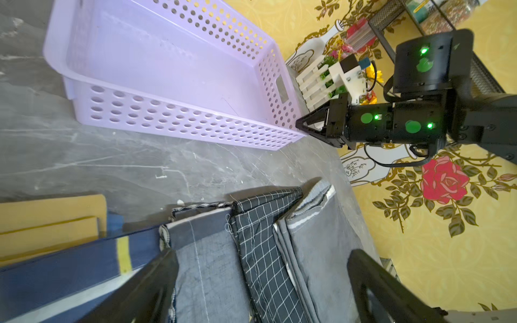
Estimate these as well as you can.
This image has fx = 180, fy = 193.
### What 3D move, in the hand's own frame, puts the fingertips on the basket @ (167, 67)?
The basket is 0.150 meters to the left, 0.076 meters up and 0.262 meters forward.

### What is the depth gap between the gripper fingertips and the grey cloth @ (316, 239), along the approach direction only?
I'd say 0.188 meters.

### Determine whether the grey cloth @ (316, 239) is positioned to the right of the gripper in the frame.
yes

